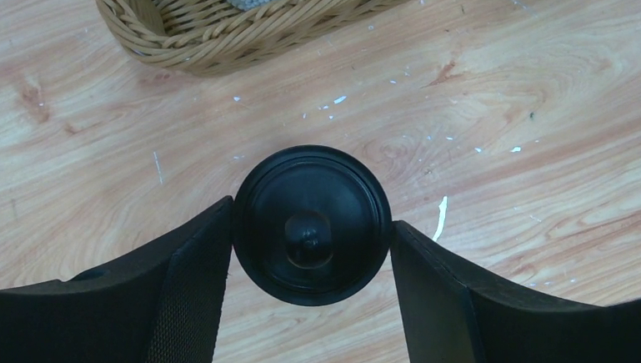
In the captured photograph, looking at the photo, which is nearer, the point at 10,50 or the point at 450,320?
the point at 450,320

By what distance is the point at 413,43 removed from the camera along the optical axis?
0.247 metres

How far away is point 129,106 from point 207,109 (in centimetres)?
5.4

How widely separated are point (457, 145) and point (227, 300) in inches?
7.44

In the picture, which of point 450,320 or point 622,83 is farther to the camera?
point 622,83

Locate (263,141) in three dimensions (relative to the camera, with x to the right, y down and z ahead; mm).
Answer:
(-39, -27, 245)

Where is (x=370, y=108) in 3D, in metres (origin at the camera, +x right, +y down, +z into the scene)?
(0.034, -0.050, 0.246)

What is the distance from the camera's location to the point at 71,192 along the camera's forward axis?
24.3 cm

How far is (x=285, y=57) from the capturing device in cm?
24.5

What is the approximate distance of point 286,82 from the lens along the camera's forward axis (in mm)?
245

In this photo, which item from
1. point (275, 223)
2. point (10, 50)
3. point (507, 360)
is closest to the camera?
point (507, 360)

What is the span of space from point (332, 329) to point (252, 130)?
0.145 m

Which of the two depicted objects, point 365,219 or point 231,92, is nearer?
point 365,219

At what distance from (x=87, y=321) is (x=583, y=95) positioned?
30.3 cm

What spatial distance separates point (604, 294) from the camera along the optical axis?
24.7 cm

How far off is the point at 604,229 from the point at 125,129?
1.106 feet

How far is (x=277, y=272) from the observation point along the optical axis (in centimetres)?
13.0

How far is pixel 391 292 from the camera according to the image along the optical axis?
0.246 metres

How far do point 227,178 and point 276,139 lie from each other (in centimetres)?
4.3

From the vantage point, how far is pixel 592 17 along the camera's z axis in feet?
0.815

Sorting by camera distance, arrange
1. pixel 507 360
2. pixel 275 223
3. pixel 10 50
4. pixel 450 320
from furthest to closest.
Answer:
1. pixel 10 50
2. pixel 275 223
3. pixel 450 320
4. pixel 507 360

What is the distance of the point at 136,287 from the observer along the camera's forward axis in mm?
66

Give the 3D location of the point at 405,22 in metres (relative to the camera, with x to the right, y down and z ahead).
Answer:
(0.058, -0.109, 0.247)
